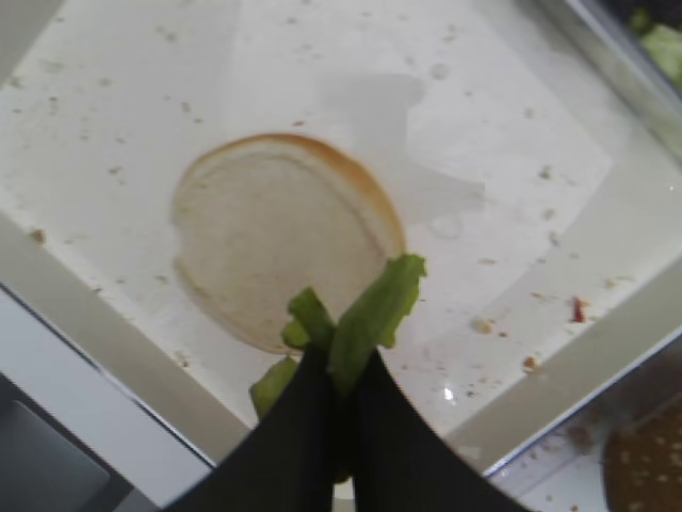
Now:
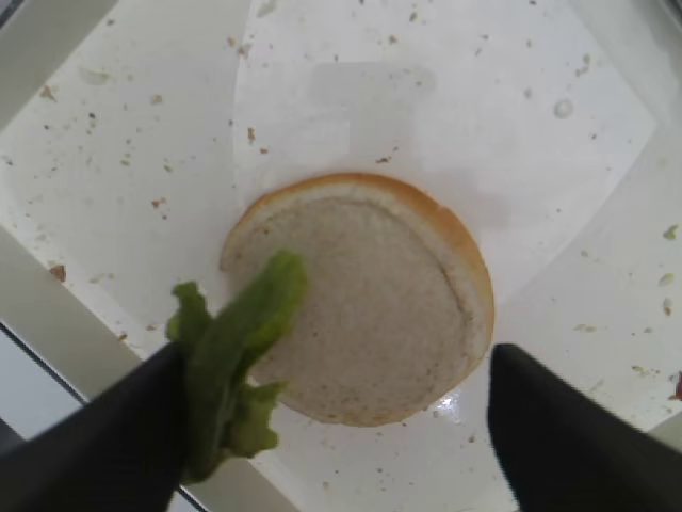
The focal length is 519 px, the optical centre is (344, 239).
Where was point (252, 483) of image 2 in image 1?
[216, 411]
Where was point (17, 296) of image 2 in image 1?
[2, 255]
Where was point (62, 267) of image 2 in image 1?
[41, 231]
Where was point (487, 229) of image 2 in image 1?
[394, 177]
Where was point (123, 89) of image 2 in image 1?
[76, 74]
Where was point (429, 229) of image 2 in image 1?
[340, 178]
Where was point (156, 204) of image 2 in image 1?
[113, 171]
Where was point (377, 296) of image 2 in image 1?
[303, 238]
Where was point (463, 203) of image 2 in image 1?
[371, 155]
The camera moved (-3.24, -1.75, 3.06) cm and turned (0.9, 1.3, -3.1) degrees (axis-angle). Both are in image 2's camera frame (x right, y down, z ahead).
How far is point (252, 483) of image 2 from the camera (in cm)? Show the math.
In image 1: (216, 411)
Lens distortion: small
Without the rotation = (216, 411) rotated by (-0.9, -1.3, 3.1) degrees = (193, 414)
Shift in y = 414 - 483 = -69 px
Pixels from centre = 414 - 239 = 175 px
Depth = (focal length * move down - pixels from centre * move ahead) / shift = (519 * (-1.75) - 175 * 3.06) / (-69) = (-908.25 - 535.5) / (-69) = -1443.75 / (-69) = 20.9 cm
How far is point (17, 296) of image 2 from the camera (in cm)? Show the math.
In image 1: (2, 255)
Lens distortion: small
Without the rotation = (2, 255) rotated by (-0.9, -1.3, 3.1) degrees = (-16, 244)
Shift in y = 244 - 296 = -52 px
Pixels from centre = 244 - 239 = 5 px
Depth = (focal length * move down - pixels from centre * move ahead) / shift = (519 * (-1.75) - 5 * 3.06) / (-52) = (-908.25 - 15.3) / (-52) = -923.55 / (-52) = 17.8 cm
